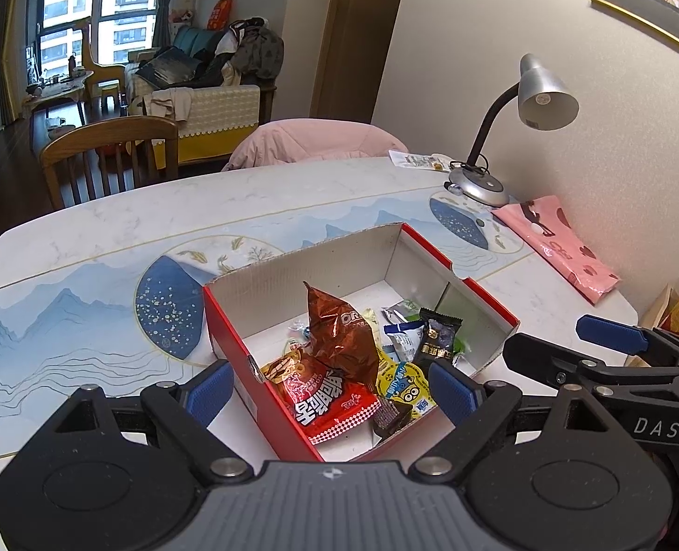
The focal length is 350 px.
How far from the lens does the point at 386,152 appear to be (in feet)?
3.105

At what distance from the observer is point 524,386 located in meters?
0.423

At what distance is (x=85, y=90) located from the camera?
2646 mm

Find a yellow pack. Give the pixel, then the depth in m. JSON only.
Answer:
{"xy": [403, 383], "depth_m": 0.359}

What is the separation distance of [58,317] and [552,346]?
0.523 meters

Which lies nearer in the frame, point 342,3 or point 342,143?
point 342,143

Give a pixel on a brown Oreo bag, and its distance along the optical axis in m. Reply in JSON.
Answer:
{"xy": [340, 339], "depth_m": 0.299}

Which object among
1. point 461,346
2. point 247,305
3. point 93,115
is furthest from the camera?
point 93,115

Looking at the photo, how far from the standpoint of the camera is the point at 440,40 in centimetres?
96.8

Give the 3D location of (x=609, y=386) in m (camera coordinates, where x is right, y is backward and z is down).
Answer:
(0.099, -0.095, 0.040)

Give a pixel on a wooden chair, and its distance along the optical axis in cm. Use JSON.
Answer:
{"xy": [112, 152], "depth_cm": 202.9}

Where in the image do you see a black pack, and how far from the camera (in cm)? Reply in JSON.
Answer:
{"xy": [438, 341], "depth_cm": 37.6}

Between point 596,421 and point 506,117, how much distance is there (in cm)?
105.3

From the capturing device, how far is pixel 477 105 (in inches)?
37.50

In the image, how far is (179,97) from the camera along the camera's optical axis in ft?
5.200

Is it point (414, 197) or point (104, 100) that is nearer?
point (414, 197)

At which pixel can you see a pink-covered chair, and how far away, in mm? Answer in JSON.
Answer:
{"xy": [317, 138], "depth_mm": 922}

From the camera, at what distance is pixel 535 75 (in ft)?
1.802

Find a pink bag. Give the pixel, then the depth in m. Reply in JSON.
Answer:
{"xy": [559, 245], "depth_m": 0.732}

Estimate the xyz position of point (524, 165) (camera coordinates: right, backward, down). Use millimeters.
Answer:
(539, -883, -321)

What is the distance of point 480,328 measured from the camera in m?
0.404

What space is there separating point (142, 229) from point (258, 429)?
38.8cm

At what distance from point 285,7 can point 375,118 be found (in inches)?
43.94
